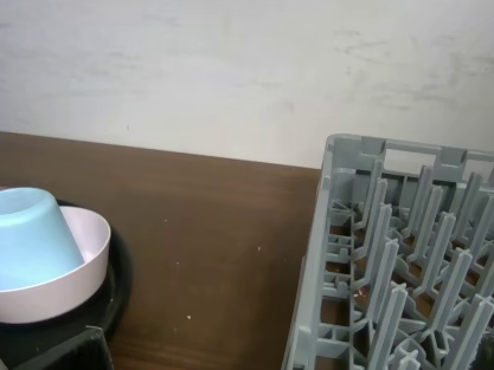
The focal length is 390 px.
Which side of the fingers is the light blue cup at [23, 238] on, and how far over, in inches?
7.8 inches left, approximately.

gripper to the white bowl at [36, 303]: go left or go right?
The answer is left.

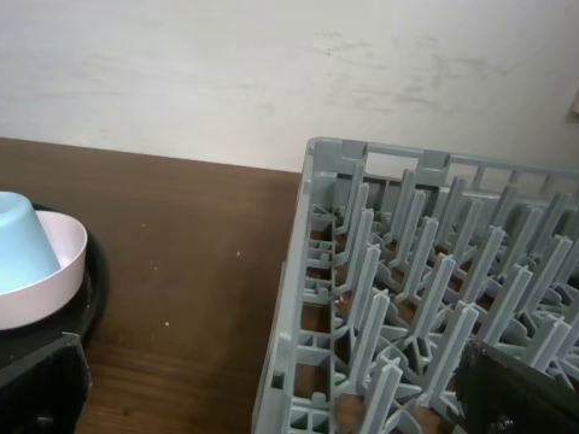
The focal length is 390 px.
Which side of the fingers is the light blue cup at [3, 258] on, and how far over, in inches?
7.8 inches left, approximately.

gripper to the white bowl at [16, 308]: go left or go right?
The answer is left.

